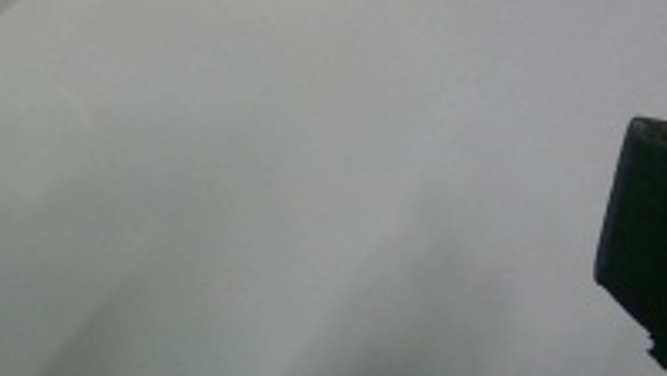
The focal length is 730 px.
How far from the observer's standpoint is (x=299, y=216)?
0.470ft

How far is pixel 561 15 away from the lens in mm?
189

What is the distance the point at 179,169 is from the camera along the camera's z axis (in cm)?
14.2

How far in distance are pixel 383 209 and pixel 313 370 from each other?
3.6 cm

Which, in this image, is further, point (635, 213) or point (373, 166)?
point (373, 166)

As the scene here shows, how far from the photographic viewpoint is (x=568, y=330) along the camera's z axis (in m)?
0.144

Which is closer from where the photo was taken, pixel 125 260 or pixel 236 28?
pixel 125 260

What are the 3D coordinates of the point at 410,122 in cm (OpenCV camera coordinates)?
(1.6, -1.4, 16.1)

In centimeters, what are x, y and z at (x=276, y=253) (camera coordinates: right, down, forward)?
(-1.1, 1.2, 13.8)

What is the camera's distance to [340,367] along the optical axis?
5.13 inches

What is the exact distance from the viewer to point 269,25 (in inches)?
6.60

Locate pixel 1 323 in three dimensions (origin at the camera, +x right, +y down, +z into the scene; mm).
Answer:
(-57, 24, 119)

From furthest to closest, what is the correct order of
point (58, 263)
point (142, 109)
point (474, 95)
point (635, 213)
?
1. point (474, 95)
2. point (142, 109)
3. point (58, 263)
4. point (635, 213)

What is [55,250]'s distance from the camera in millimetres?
128

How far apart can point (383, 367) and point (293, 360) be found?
16mm

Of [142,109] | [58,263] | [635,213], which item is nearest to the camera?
[635,213]

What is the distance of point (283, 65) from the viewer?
162 millimetres

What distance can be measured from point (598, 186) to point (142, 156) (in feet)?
0.307

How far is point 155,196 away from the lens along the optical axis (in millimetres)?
138

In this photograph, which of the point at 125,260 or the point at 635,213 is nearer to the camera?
the point at 635,213

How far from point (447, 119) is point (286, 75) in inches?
1.41

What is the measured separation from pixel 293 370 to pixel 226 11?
8.4 centimetres
